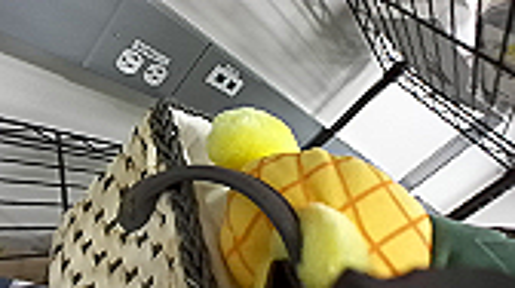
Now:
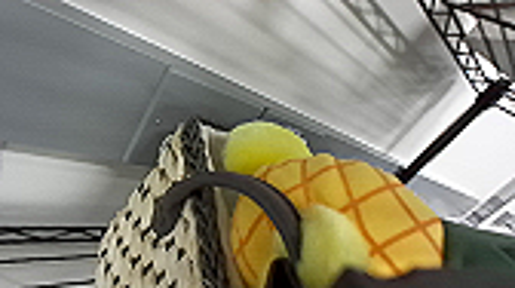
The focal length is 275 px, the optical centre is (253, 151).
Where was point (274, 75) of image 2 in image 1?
[219, 20]
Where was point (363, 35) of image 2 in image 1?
[296, 1]
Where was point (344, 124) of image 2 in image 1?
[278, 80]
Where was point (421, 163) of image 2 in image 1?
[338, 127]
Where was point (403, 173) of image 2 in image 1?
[324, 132]
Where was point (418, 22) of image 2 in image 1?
[339, 1]
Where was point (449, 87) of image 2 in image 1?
[365, 64]
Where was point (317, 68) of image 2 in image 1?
[256, 22]
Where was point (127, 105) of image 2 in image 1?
[89, 13]
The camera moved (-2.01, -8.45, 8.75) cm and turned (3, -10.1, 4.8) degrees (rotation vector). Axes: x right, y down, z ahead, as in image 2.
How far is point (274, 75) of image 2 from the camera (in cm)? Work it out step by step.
Same point in image 1: (219, 20)
Lens distortion: small
With the camera's turn undone = (219, 20) rotated by (-3, 10.1, -4.8) degrees = (258, 40)
Parallax in y = 40 - 75 = -35 px
Pixels from centre = 40 - 151 = -111 px
Depth = (focal length × move down - pixels from centre × move ahead) / parallax = (275 × (-8.45) - (-111) × 8.75) / (-35) = (-2323.75 - (-971.25)) / (-35) = -1352.5 / (-35) = 38.6 cm
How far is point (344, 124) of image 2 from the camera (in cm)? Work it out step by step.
Same point in image 1: (278, 80)
Lens distortion: small
With the camera's turn undone = (278, 80) rotated by (-3, 10.1, -4.8) degrees = (322, 89)
Parallax in y = 89 - 124 = -35 px
Pixels from centre = 89 - 151 = -62 px
Depth = (focal length × move down - pixels from centre × move ahead) / parallax = (275 × (-8.45) - (-62) × 8.75) / (-35) = (-2323.75 - (-542.5)) / (-35) = -1781.25 / (-35) = 50.9 cm
